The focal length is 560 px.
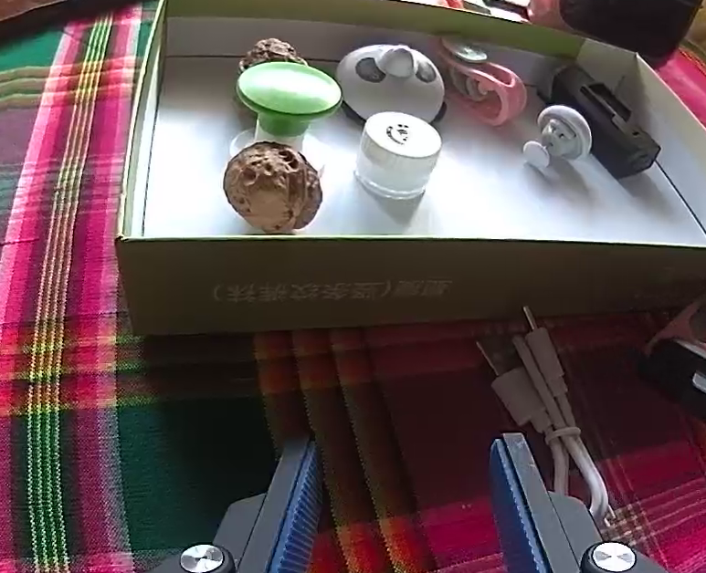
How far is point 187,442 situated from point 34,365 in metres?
0.05

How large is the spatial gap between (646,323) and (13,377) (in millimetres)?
201

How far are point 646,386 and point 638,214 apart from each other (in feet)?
0.30

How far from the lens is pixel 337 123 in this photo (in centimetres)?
21.1

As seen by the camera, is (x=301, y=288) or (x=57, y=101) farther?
(x=57, y=101)

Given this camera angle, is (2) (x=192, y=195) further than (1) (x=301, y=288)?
Yes

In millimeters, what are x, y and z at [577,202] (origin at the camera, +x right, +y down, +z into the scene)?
(91, -35, 215)

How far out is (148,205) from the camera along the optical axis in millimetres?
165

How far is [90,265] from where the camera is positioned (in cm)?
15.1

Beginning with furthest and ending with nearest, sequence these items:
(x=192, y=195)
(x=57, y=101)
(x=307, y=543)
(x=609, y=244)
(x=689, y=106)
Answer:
(x=689, y=106) → (x=57, y=101) → (x=192, y=195) → (x=609, y=244) → (x=307, y=543)

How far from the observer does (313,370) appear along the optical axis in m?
0.15

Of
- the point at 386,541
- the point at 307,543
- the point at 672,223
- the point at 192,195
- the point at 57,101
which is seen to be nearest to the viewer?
the point at 307,543

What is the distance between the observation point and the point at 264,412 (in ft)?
0.44

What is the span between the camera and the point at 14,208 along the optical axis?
0.16 metres

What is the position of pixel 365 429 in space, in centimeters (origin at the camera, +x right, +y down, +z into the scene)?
(0.3, 3.6, 13.8)

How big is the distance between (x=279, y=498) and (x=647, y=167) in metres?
0.23

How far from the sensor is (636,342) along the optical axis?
6.90 inches

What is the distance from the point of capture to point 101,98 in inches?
7.85

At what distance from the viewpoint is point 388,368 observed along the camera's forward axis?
150mm

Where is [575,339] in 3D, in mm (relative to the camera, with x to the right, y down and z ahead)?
(71, 17, 170)

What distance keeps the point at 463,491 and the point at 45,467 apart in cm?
10.2

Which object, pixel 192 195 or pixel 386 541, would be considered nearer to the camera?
pixel 386 541

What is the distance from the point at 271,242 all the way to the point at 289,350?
0.04m
